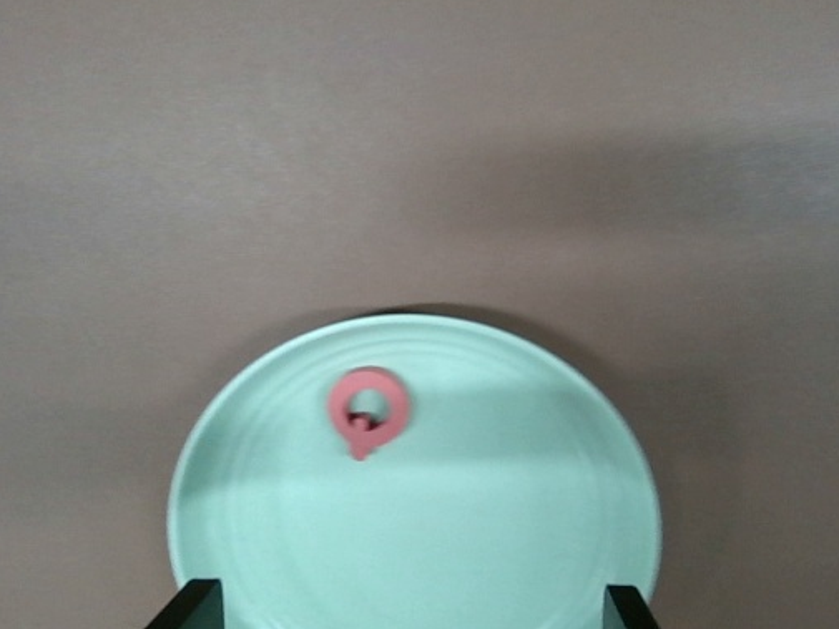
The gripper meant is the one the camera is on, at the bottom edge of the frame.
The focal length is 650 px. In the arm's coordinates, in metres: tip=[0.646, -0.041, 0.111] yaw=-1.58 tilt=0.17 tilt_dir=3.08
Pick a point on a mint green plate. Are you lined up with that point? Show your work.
Mint green plate: at (414, 586)
Where the gripper would land: (433, 453)
Offset right in the picture ~ -0.010 m
Offset up in the picture ~ -0.065 m
Picture right, in the arm's axes = (cos(yaw), sin(yaw)) = (cos(-1.58), sin(-1.58)) = (-0.009, -1.000)
Picture up, in the arm's axes = (-sin(yaw), cos(yaw)) = (1.000, -0.009)
Move = offset right * picture right + offset up * picture up = -0.010 * (-0.009, -1.000) + (-0.065) * (1.000, -0.009) = (-0.065, 0.011) m
Goal = tip + move = (0.646, -0.041) + (-0.065, 0.011) = (0.581, -0.030) m
Length of the move = sqrt((-0.065)**2 + 0.011**2) = 0.066 m
Lined up (within 0.02 m)? 0.066 >= 0.02, so no
